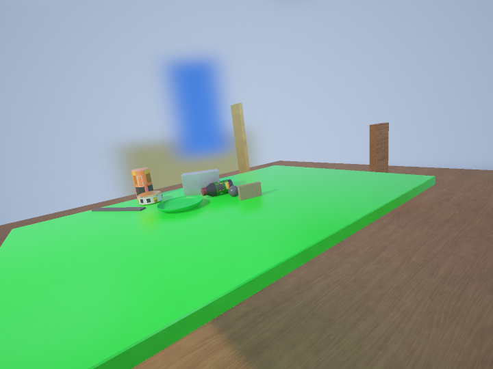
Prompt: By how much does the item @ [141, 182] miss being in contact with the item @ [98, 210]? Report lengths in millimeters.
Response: about 90 millimetres

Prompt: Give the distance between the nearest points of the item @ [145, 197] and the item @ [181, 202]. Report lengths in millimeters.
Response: about 66 millimetres

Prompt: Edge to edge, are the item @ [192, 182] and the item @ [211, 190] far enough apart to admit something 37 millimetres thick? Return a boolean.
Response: false

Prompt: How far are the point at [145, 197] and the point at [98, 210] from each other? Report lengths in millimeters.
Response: about 177 millimetres

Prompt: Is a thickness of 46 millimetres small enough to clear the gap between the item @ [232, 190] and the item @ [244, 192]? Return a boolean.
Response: false

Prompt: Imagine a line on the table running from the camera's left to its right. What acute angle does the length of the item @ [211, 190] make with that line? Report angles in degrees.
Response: about 27 degrees

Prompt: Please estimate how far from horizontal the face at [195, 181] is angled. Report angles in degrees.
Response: about 90 degrees

